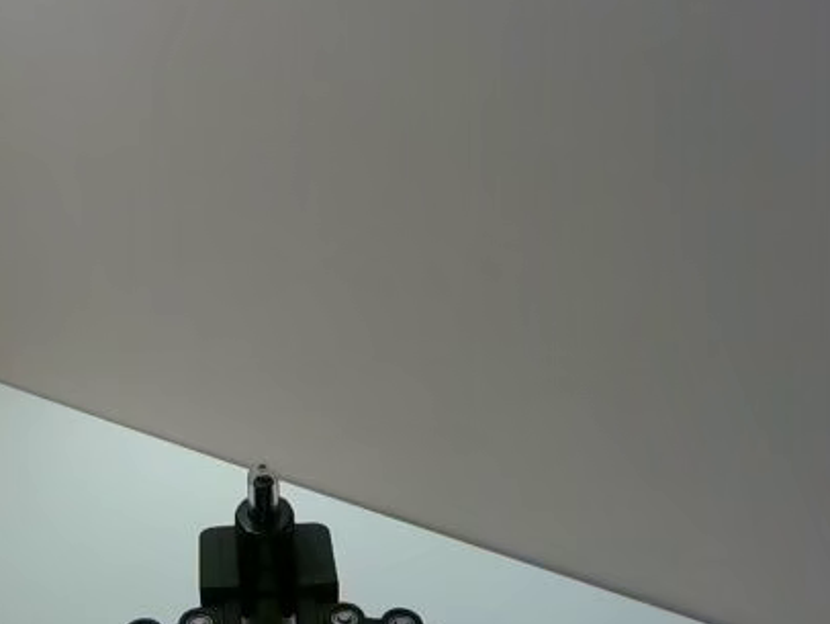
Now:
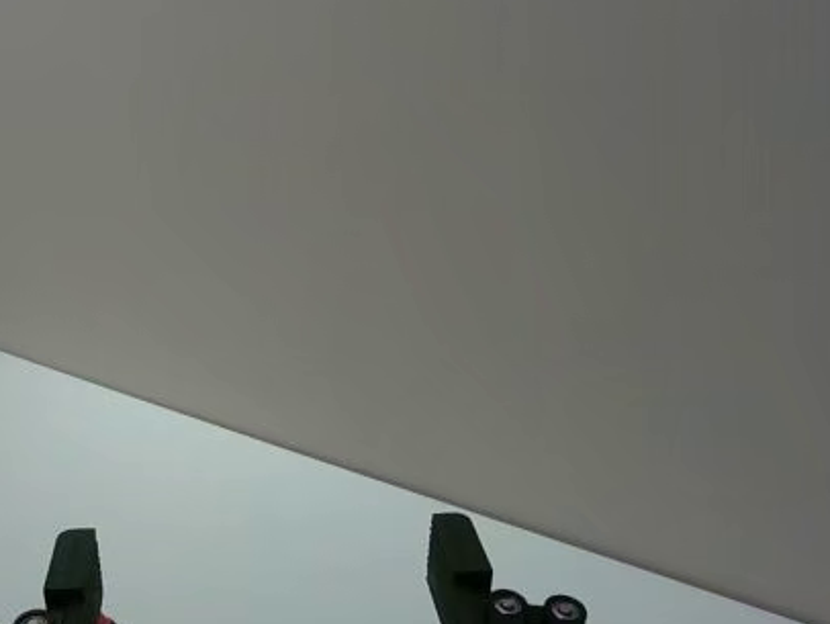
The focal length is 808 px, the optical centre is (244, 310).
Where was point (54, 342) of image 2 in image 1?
[109, 390]
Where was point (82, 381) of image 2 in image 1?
[138, 427]
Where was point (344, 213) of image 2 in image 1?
[385, 266]
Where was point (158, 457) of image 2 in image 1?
[214, 501]
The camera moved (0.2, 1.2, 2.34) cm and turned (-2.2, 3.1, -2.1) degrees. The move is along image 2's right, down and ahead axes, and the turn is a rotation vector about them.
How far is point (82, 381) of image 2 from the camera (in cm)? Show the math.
In image 1: (138, 427)
Lens distortion: small
With the camera's turn undone = (138, 427) rotated by (2.2, -3.1, 2.1) degrees = (90, 392)
Shift in y = 392 − 381 = 11 px
Pixels from centre = 392 − 310 = 82 px
Depth = (focal length × move down − pixels from centre × move ahead) ÷ shift = (808 × 1.2 − 82 × 2.34) ÷ 11 = (969.6 − 191.88) ÷ 11 = 777.72 ÷ 11 = 70.7 cm
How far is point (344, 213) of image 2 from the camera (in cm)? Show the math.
In image 1: (385, 266)
Lens distortion: small
With the camera's turn undone = (385, 266) rotated by (2.2, -3.1, 2.1) degrees = (343, 240)
Shift in y = 240 − 213 = 27 px
Pixels from centre = 240 − 310 = -70 px
Depth = (focal length × move down − pixels from centre × move ahead) ÷ shift = (808 × 1.2 − (-70) × 2.34) ÷ 27 = (969.6 − (-163.8)) ÷ 27 = 1133.4 ÷ 27 = 42.0 cm
